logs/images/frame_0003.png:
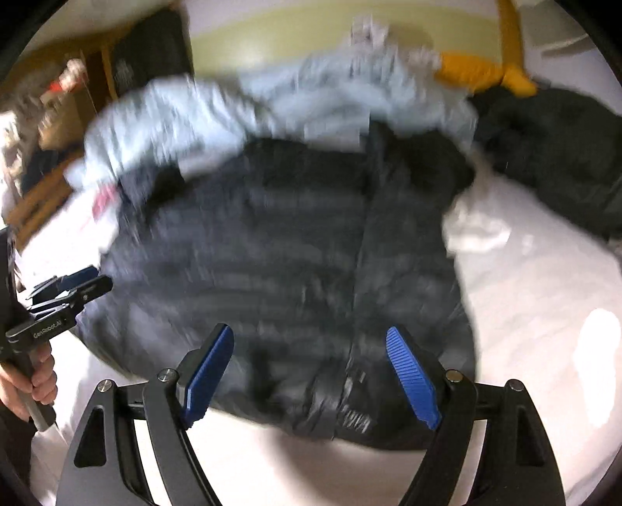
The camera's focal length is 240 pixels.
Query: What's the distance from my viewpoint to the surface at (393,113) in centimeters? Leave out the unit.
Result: 53.0
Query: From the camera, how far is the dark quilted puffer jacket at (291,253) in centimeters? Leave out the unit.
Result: 23.8
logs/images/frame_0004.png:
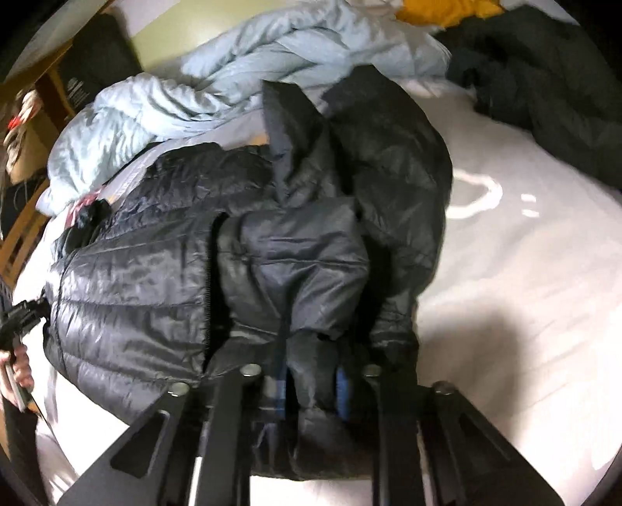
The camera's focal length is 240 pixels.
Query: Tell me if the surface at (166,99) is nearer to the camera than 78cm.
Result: Yes
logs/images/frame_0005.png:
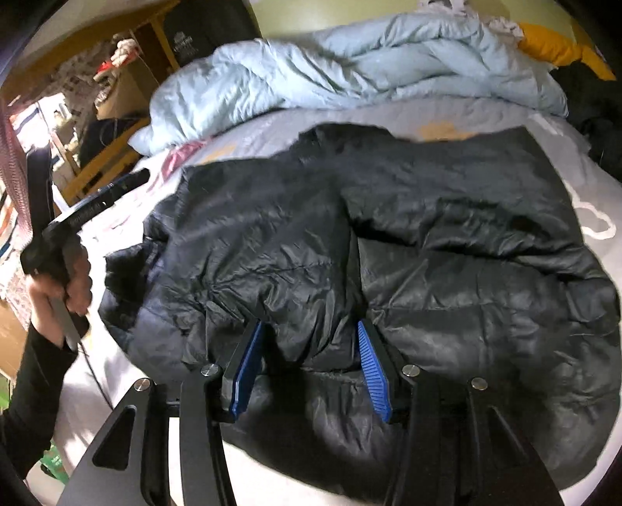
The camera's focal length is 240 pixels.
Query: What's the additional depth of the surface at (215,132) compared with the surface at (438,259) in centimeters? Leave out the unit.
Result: 58.3
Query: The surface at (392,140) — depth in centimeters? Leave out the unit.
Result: 27.8
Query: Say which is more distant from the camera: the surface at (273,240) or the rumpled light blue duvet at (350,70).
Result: rumpled light blue duvet at (350,70)
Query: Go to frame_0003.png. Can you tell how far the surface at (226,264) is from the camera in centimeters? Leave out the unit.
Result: 24.2
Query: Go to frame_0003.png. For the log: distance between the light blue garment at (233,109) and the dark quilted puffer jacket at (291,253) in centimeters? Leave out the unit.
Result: 54.3
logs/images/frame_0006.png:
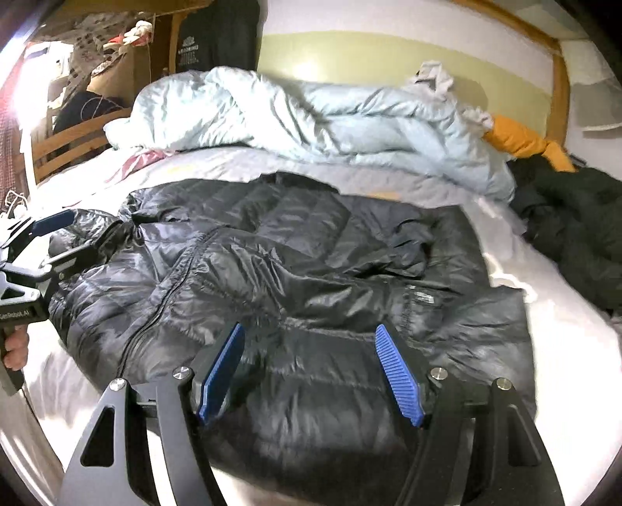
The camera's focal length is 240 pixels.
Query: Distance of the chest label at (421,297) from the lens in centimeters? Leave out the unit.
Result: 16.1
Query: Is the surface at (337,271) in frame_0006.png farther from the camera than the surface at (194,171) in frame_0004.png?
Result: No
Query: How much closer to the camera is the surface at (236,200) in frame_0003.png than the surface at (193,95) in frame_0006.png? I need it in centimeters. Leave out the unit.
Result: 29.7
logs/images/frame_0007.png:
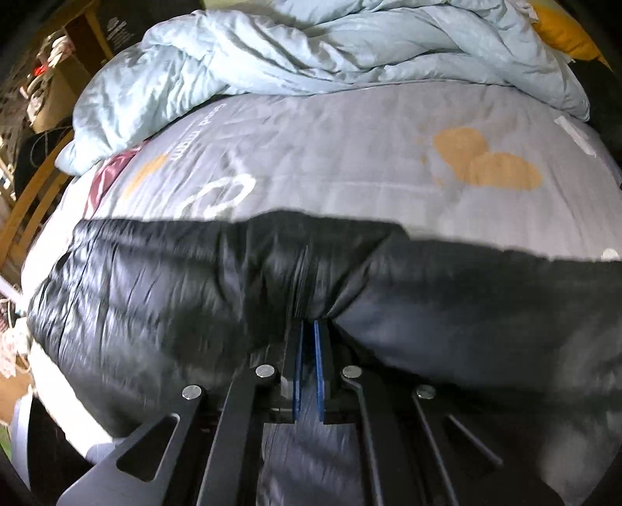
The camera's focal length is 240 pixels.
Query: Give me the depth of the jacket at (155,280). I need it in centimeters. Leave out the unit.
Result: 13.7
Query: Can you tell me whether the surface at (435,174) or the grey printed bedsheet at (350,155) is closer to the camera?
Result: surface at (435,174)
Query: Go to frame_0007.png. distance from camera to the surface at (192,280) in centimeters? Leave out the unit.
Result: 13.4
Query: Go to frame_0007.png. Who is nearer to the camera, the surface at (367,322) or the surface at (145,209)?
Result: surface at (367,322)
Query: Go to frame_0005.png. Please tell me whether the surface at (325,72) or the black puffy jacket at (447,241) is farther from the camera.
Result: surface at (325,72)
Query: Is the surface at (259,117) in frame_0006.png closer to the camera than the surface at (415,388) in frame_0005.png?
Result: No
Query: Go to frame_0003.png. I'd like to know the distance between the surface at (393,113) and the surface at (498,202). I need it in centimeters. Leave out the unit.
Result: 40.2
